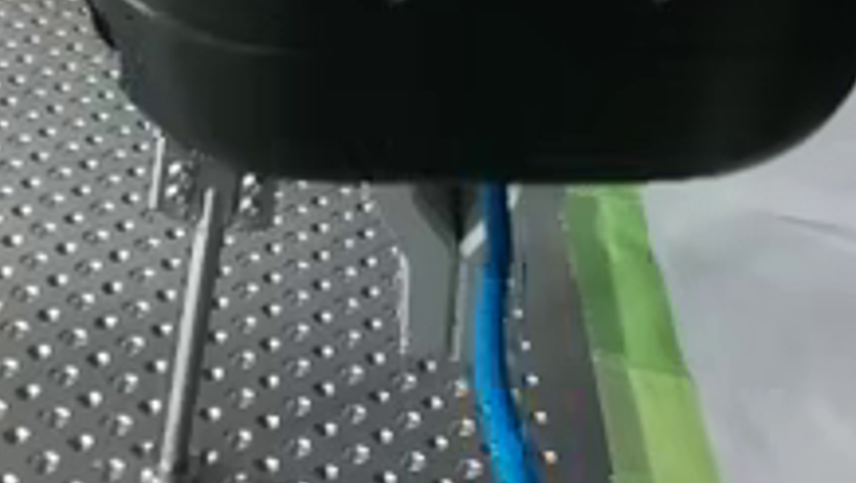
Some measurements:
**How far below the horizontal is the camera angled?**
34°

